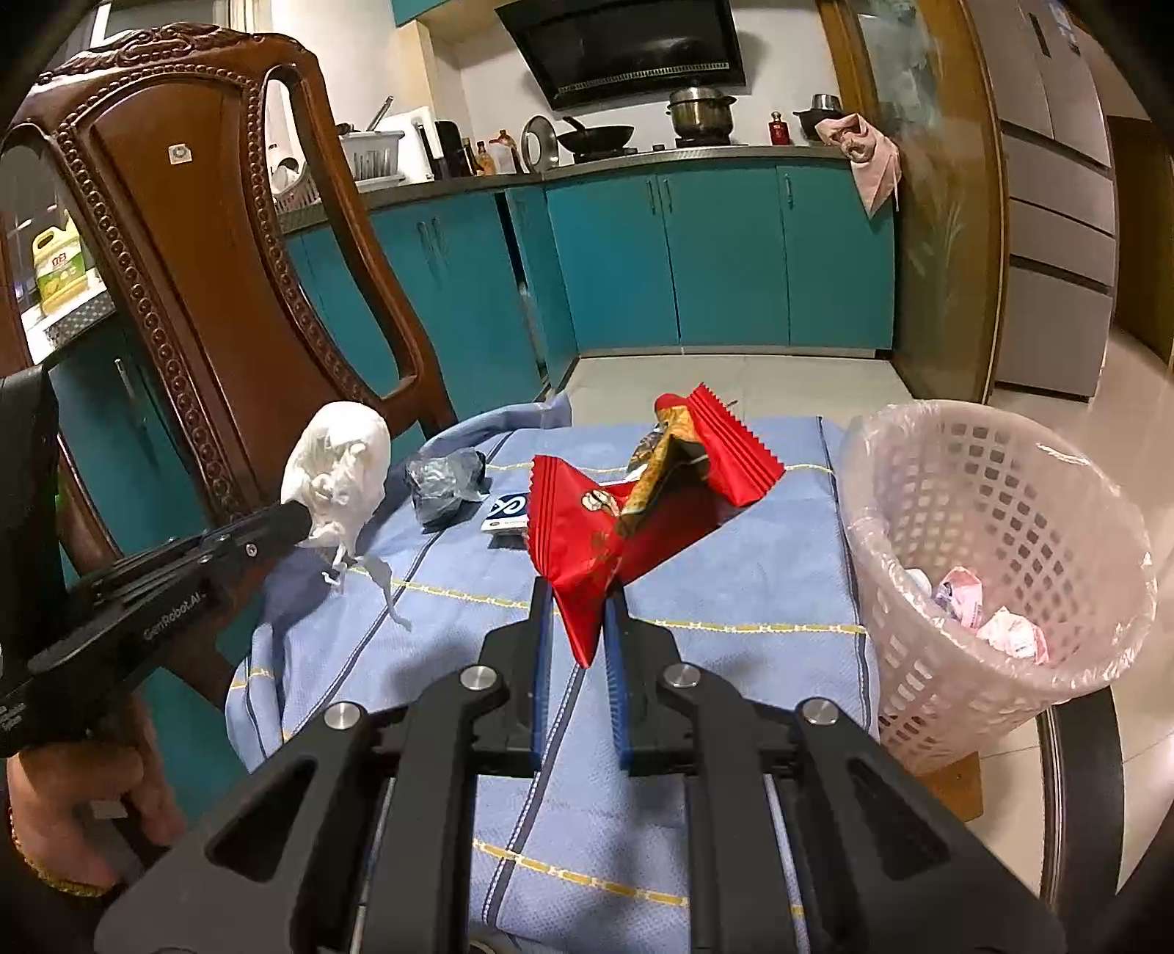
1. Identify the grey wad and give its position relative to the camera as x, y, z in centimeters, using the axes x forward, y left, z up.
(37.6, 11.4, -0.7)
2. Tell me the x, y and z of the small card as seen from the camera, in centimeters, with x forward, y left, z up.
(34.7, 5.8, -2.9)
